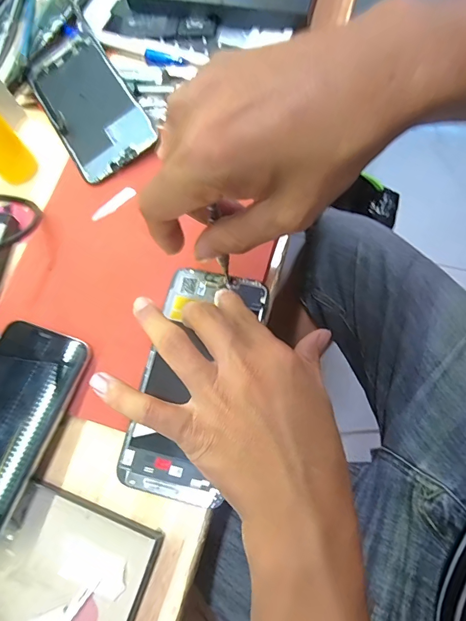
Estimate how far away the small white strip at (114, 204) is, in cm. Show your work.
Edge pixels: (93, 221), (133, 188)
Actual span ~ 4.3 cm
Span in the image = sqrt((133 - 93)**2 + (221 - 188)**2) = 52 px
Focal length ~ 390 px
Distance from the camera = focal length * actual span / span in the image = 390 * 4.3 / 52 = 32.2 cm
